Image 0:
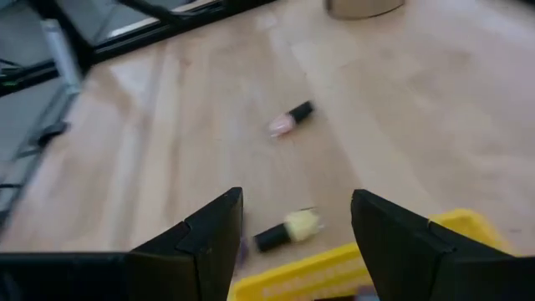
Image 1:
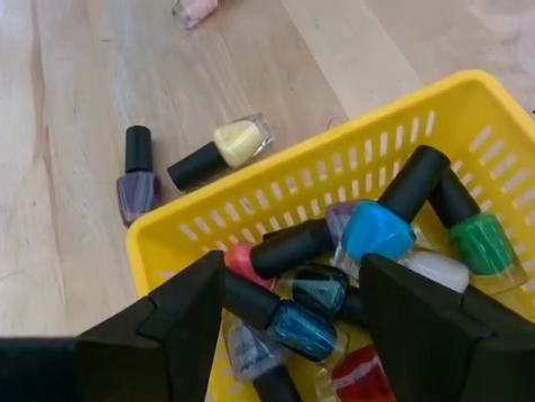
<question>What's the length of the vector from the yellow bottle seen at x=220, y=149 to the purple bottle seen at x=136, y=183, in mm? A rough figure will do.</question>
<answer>About 51 millimetres</answer>
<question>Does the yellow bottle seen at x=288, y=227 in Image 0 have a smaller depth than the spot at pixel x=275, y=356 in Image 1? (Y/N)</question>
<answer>N</answer>
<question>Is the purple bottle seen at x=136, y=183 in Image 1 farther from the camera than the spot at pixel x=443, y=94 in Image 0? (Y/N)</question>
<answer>N</answer>
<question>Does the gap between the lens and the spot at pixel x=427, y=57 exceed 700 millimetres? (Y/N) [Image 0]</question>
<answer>N</answer>
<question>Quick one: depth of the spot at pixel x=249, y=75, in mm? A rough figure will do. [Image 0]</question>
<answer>About 412 millimetres</answer>
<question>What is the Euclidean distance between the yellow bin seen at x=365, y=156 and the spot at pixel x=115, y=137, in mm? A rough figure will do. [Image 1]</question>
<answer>About 165 millimetres</answer>
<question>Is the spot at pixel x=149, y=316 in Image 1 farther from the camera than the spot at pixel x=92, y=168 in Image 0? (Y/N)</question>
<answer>N</answer>
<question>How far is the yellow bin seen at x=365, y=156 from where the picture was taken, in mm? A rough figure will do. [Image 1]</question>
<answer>About 152 millimetres</answer>
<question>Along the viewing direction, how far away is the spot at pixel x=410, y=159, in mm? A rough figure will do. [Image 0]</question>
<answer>About 249 millimetres</answer>
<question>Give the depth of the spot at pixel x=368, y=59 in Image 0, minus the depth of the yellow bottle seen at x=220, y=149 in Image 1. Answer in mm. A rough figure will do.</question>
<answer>166 millimetres</answer>
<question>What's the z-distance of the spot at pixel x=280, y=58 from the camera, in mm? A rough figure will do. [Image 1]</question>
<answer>About 232 millimetres</answer>
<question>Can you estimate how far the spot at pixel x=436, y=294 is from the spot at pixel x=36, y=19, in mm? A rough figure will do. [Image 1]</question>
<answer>About 369 millimetres</answer>
